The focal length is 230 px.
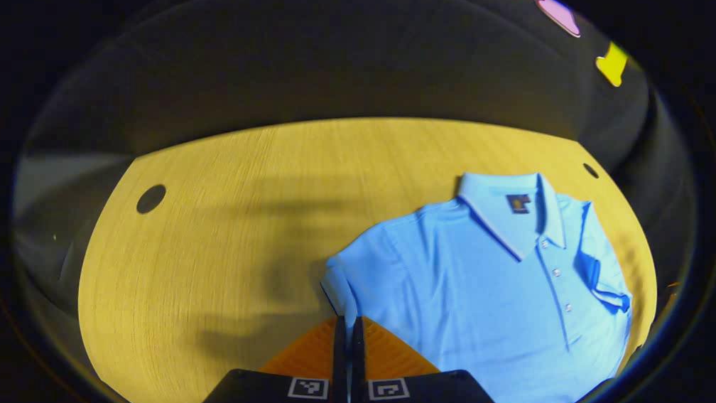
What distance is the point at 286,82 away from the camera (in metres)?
0.239

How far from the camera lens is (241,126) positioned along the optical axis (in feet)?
0.966

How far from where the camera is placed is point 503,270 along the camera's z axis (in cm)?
17.2

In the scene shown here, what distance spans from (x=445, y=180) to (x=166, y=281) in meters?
0.328

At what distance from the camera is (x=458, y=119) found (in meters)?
0.345

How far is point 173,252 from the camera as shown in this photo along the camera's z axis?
0.172m

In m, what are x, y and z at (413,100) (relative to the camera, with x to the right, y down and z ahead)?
(0.082, -0.169, 0.297)

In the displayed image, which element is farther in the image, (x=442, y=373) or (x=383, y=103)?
(x=383, y=103)

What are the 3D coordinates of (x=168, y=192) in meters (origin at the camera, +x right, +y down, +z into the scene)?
(-0.251, -0.021, 0.225)

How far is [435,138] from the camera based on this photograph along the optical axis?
0.311 meters

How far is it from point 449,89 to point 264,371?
38.2cm

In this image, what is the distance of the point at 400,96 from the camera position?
0.289 meters

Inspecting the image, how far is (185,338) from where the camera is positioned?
11.6cm

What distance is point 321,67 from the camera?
22.7cm

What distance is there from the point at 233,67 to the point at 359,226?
0.846 ft

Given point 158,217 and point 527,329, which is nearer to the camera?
point 527,329

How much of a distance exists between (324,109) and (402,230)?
221mm

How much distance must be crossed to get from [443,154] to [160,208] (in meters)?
0.380

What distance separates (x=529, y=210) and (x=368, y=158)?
0.695 feet

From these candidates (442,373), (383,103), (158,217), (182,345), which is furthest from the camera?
(383,103)

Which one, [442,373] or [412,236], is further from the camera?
[412,236]

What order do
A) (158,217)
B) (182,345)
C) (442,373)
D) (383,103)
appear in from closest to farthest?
(442,373), (182,345), (158,217), (383,103)

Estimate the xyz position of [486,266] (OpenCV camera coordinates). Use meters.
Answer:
(0.119, 0.065, 0.176)
